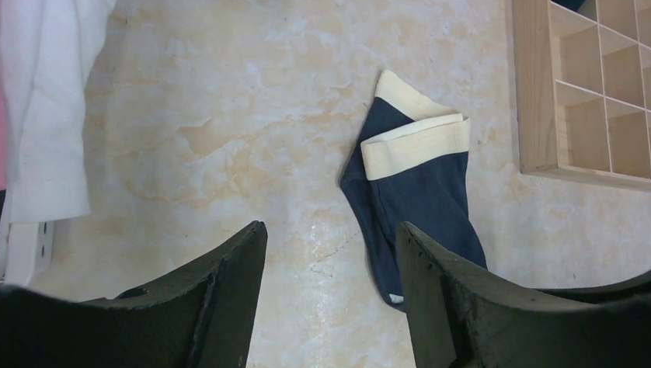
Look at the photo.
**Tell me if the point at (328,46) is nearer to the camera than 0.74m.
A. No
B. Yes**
B.

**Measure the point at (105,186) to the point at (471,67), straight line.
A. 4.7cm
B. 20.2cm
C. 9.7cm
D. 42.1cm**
D.

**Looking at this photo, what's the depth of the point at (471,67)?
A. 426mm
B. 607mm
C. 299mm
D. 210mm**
A.

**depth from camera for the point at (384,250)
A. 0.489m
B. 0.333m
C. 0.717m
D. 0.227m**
B.

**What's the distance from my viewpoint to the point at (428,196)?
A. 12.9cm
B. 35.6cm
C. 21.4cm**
B.

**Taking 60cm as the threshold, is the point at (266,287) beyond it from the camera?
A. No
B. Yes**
A.

